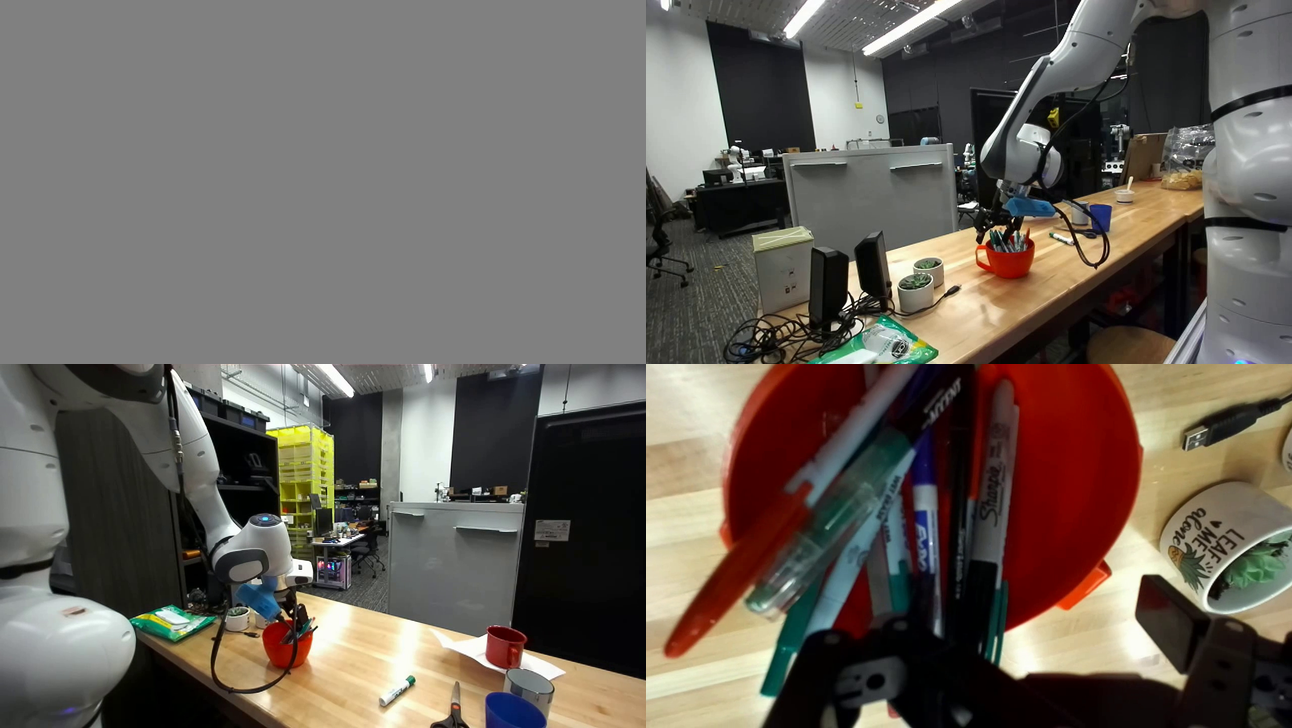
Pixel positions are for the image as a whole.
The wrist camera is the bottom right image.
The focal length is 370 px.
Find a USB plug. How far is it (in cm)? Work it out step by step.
Pixel: (1214, 430)
Edge pixels: (1225, 409), (1236, 434)
Size in the image = √((1236 − 1225)² + (434 − 409)²) = 27 px
Real size ≈ 1.7 cm
Depth = focal length × real size ÷ size in the image = 370 × 1.7 ÷ 27 = 23.3 cm
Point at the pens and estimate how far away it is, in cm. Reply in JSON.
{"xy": [929, 540], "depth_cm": 14.9}
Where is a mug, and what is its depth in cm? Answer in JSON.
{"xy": [1076, 489], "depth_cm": 16.2}
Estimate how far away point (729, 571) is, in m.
0.109
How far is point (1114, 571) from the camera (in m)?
0.295
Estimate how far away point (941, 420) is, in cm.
15.6
